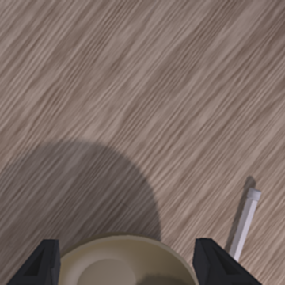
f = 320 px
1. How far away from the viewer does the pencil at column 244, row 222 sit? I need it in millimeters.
307
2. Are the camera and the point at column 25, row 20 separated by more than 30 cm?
no
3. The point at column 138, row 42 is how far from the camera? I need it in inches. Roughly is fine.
10
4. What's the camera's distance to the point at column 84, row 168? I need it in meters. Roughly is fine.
0.27
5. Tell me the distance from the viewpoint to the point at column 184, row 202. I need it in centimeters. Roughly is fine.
30
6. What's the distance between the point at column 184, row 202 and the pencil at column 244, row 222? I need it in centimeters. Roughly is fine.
6
